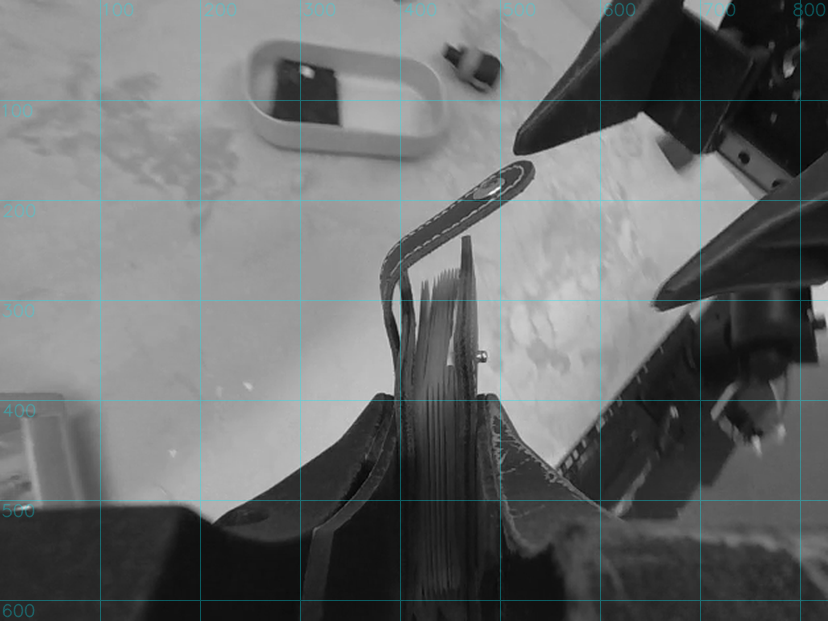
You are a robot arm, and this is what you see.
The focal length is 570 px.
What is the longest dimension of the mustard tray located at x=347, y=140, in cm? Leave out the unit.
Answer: 19.2
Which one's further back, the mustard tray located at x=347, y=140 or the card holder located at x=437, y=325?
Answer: mustard tray
